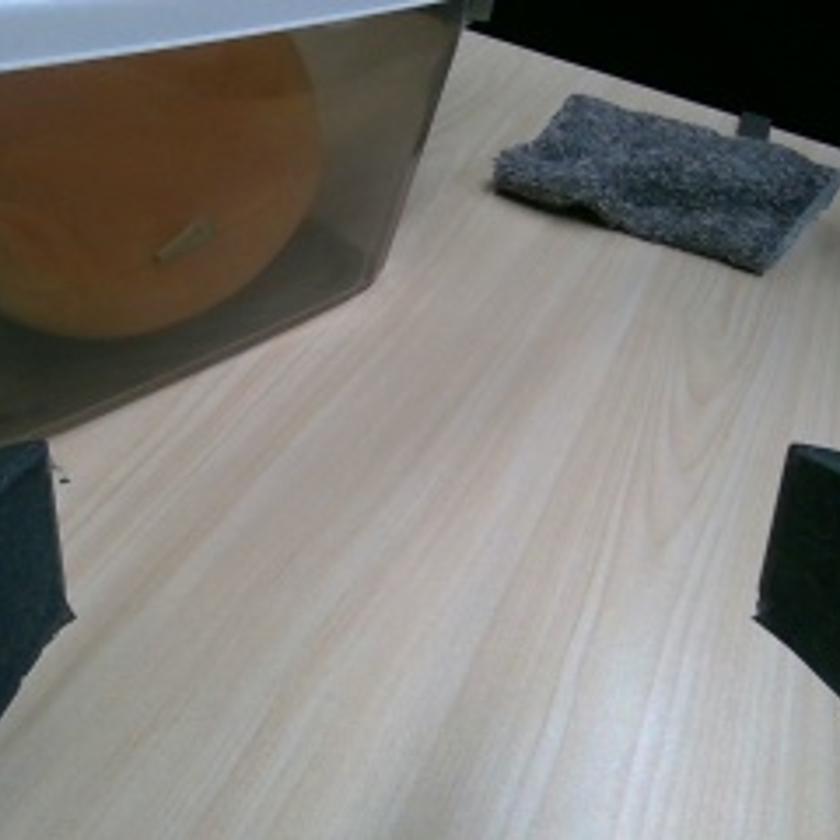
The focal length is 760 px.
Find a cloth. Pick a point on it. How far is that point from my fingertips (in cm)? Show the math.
Where the fingertips would meet: at (407, 470), depth ≈ 11.4 cm
Cloth: at (670, 173), depth ≈ 38.7 cm
Forward = object depth - fingertip depth = 38.7 - 11.4 = 27.3 cm
Right of the fingertips ≈ 15.8 cm
Down from the fingertips ≈ -13.4 cm
Straight-line distance = √(forward² + right² + down²) = √(27.3² + 15.8² + (-13.4)²) = 34.3 cm
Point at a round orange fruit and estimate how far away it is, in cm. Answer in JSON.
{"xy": [110, 173], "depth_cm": 19.3}
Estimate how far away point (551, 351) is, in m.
0.309
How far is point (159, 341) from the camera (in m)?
0.248
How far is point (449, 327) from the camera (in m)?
0.311
